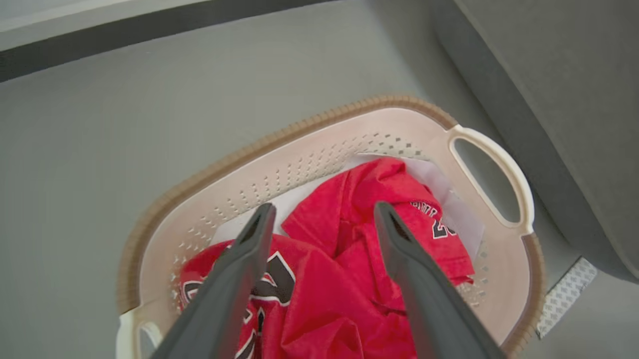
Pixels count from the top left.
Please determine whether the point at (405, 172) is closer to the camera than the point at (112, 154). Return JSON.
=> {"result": true}
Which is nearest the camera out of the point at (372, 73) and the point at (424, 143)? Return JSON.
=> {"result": "point at (424, 143)"}
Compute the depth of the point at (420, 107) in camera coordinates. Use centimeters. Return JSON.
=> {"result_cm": 22.7}
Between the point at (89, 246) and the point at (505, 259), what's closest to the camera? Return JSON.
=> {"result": "point at (505, 259)"}
